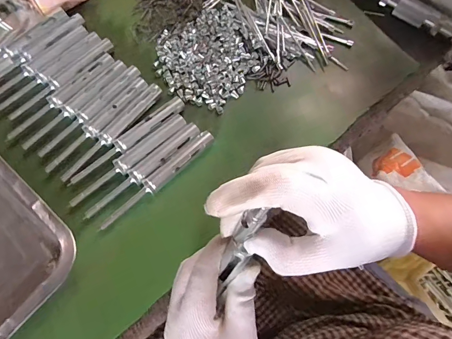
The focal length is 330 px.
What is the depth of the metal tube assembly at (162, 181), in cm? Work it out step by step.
Opposite edges: (100, 230), (210, 134)
Actual span ≈ 15.2 cm
Span in pixels = √((210 − 100)² + (230 − 134)²) = 146 px
Depth = focal length × actual span / span in pixels = 330 × 15.2 / 146 = 34.4 cm
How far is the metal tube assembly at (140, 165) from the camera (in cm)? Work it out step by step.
Opposite edges: (83, 219), (197, 126)
Actual span ≈ 15.4 cm
Span in pixels = √((197 − 83)² + (219 − 126)²) = 147 px
Depth = focal length × actual span / span in pixels = 330 × 15.4 / 147 = 34.6 cm
